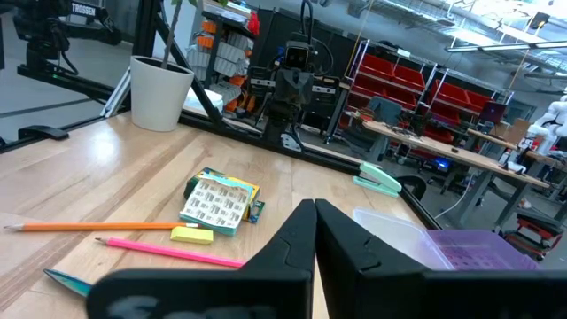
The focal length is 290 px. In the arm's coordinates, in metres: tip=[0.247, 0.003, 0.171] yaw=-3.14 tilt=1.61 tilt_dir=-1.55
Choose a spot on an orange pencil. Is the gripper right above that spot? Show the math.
Orange pencil: pixel (32, 226)
Spot straight below the gripper: below the picture
Error right in the picture: about -0.223 m
Error up in the picture: about 0.151 m
Picture right, in the arm's axes = (cos(yaw), sin(yaw)) = (cos(-3.14), sin(-3.14)) = (-1.000, -0.002)
Picture up, in the arm's axes = (-sin(yaw), cos(yaw)) = (0.002, -1.000)
Move = error right * picture right + error up * picture up = -0.223 * (-1.000, -0.002) + 0.151 * (0.002, -1.000) = (0.223, -0.151) m
Target = tip + move = (0.247, 0.003) + (0.223, -0.151) = (0.470, -0.148) m
Length of the move = sqrt(0.223^2 + (-0.151)^2) = 0.269 m
Lined up (within 0.02 m)? 0.269 >= 0.02, so no
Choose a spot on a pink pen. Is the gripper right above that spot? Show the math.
Pink pen: pixel (156, 249)
Spot straight below the gripper: below the picture
Error right in the picture: about -0.103 m
Error up in the picture: about 0.166 m
Picture right, in the arm's axes = (cos(yaw), sin(yaw)) = (cos(-3.14), sin(-3.14)) = (-1.000, -0.002)
Picture up, in the arm's axes = (-sin(yaw), cos(yaw)) = (0.002, -1.000)
Move = error right * picture right + error up * picture up = -0.103 * (-1.000, -0.002) + 0.166 * (0.002, -1.000) = (0.103, -0.166) m
Target = tip + move = (0.247, 0.003) + (0.103, -0.166) = (0.350, -0.163) m
Length of the move = sqrt(0.103^2 + (-0.166)^2) = 0.195 m
Lined up (within 0.02 m)? 0.195 >= 0.02, so no
